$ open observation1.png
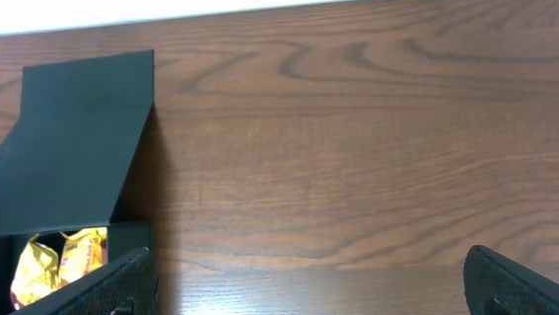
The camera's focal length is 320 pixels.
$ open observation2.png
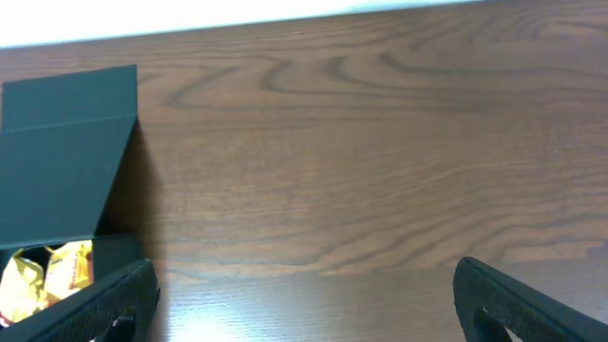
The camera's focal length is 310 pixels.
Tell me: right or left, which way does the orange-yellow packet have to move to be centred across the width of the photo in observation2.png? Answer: right
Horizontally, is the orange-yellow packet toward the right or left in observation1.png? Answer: left
